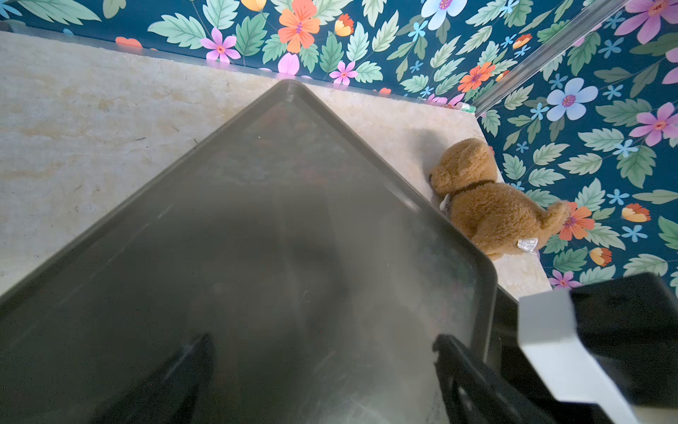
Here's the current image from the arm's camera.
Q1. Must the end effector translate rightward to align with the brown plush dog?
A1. yes

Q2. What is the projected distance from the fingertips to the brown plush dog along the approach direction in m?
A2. 0.289 metres

